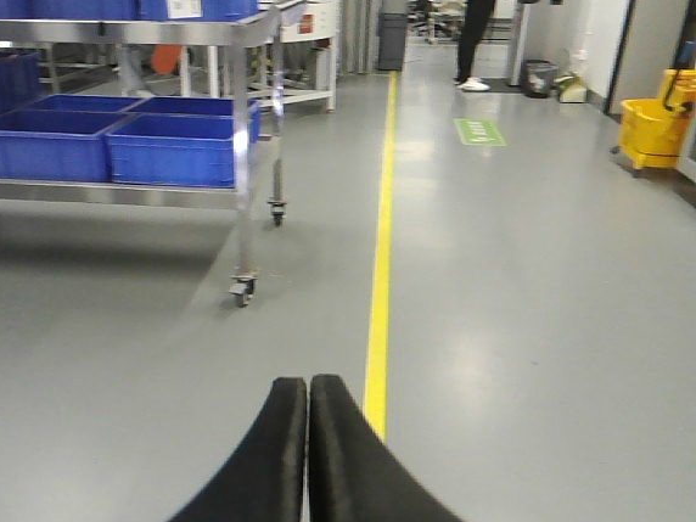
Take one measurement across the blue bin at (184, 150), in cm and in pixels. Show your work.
Real size ≈ 41.4 cm
Edges: (109, 147), (233, 153)
Size in pixels = √((233 − 109)² + (153 − 147)²) = 124 px
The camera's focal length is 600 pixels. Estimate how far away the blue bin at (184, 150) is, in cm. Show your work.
Distance = focal length × real size ÷ size in pixels = 600 × 41.4 ÷ 124 = 200.3 cm
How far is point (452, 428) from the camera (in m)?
1.514
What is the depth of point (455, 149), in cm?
392.4
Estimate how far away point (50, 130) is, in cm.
229.4
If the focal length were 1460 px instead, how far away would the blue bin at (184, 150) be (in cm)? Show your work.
Distance = focal length × real size ÷ size in pixels = 1460 × 41.4 ÷ 124 = 487.5 cm
